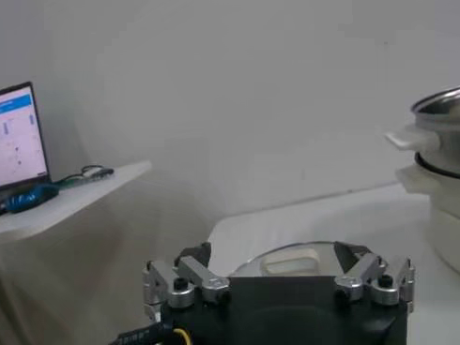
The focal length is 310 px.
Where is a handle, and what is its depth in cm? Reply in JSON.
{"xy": [416, 139], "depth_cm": 37.5}
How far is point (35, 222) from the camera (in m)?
0.41
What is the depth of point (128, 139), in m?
0.81
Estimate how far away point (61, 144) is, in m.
0.84
